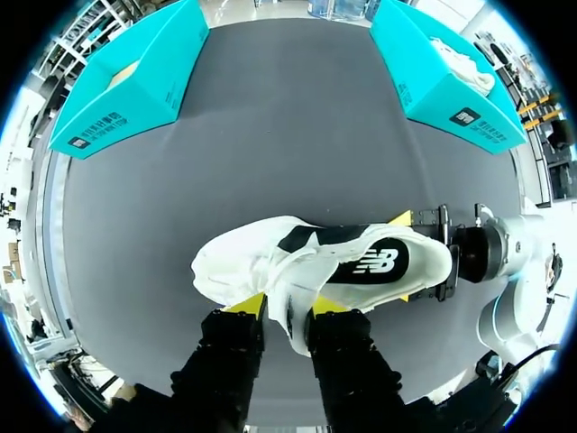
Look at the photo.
The estimated depth of the point at (433, 203) from the camera is 249 mm.
The point at (406, 267) appears at a camera distance of 207 mm.
From the viewpoint of this photo, the point at (388, 321) is 247 mm away.
The camera is separated from the point at (160, 132) by 254 mm.
